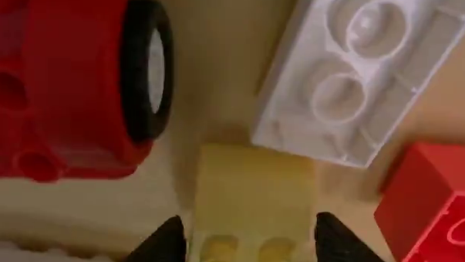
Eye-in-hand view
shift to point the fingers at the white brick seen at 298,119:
0.01 metres to the right / 0.04 metres up.
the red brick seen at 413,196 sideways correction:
0.05 metres to the right.
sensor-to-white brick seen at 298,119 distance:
0.07 metres.
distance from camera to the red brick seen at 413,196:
0.09 metres.
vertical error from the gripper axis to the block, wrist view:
0.02 metres up.
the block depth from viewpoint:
0.08 metres.
